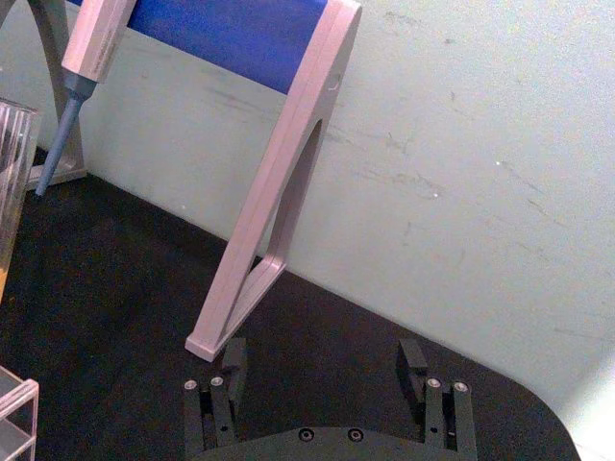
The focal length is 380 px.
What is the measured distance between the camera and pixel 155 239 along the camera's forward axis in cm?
41.1

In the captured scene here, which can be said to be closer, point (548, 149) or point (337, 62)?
point (337, 62)

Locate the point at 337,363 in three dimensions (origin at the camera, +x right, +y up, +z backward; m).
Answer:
(0.030, -0.120, -0.343)

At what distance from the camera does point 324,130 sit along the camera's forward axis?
31.3 cm

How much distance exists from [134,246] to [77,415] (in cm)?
19.1

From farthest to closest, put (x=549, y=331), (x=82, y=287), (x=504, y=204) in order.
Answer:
1. (x=549, y=331)
2. (x=504, y=204)
3. (x=82, y=287)

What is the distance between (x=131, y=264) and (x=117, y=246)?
3.3cm

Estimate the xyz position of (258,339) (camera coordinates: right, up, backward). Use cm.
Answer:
(-4.2, -9.6, -33.4)

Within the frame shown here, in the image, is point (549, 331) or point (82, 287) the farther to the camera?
point (549, 331)

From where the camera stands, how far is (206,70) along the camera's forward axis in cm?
40.5

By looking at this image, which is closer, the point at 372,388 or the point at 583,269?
the point at 372,388

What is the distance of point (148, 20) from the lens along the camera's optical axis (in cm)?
27.2

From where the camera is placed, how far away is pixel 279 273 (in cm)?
41.1

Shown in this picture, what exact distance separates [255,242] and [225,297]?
49mm

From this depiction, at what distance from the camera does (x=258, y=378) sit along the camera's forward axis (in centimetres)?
29.6

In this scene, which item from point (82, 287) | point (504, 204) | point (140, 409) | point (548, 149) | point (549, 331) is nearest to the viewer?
point (140, 409)

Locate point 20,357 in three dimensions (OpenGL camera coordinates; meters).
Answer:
(-0.187, -0.083, -0.246)

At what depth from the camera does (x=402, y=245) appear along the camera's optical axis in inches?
15.99

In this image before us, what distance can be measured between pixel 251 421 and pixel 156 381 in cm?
7.2

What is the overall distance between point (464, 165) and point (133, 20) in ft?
1.008

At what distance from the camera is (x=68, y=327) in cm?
27.7

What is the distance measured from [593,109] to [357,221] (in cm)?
23.0

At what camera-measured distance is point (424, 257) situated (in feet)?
1.325
